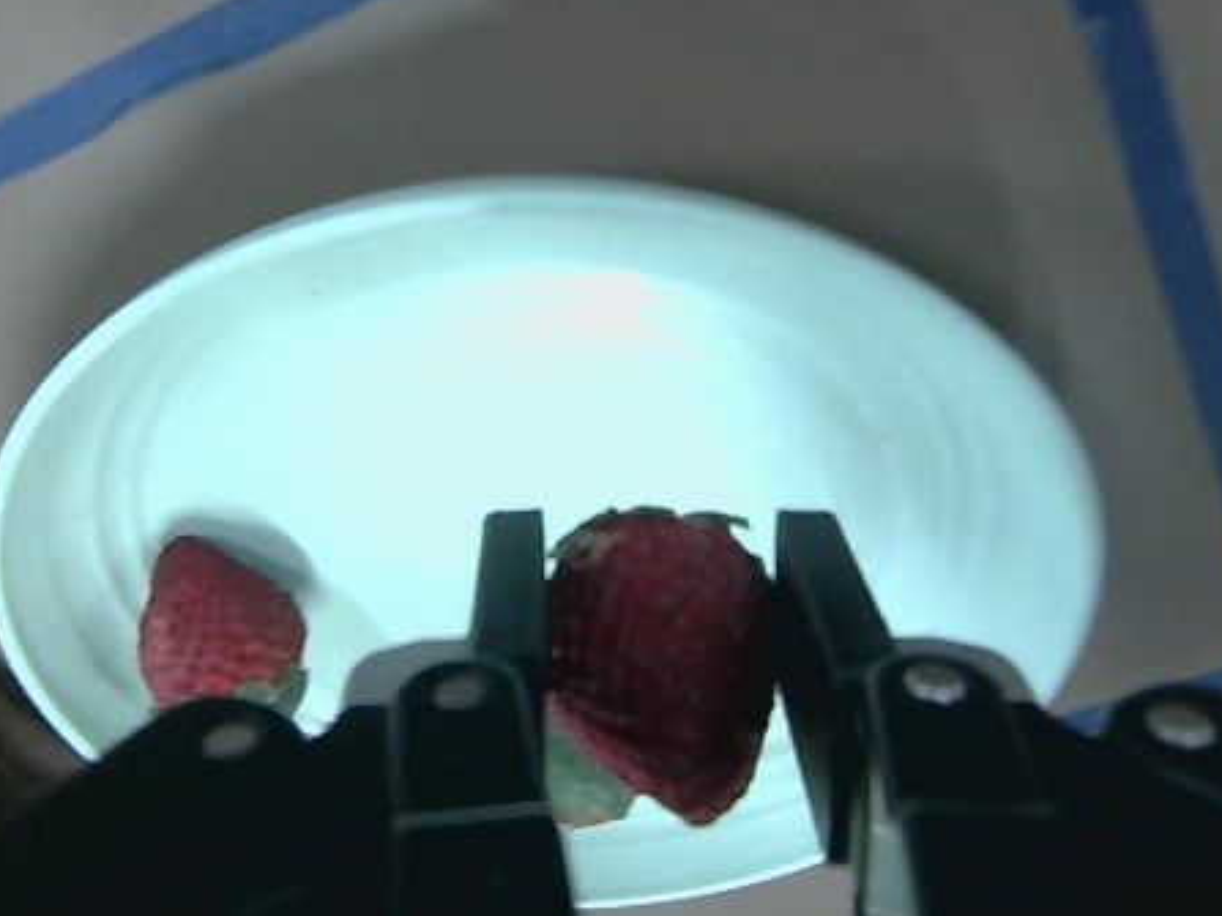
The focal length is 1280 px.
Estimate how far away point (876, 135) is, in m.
0.197
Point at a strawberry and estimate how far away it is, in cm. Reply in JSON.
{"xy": [657, 602], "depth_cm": 13.6}
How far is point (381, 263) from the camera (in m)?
0.193
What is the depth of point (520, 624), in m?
0.125
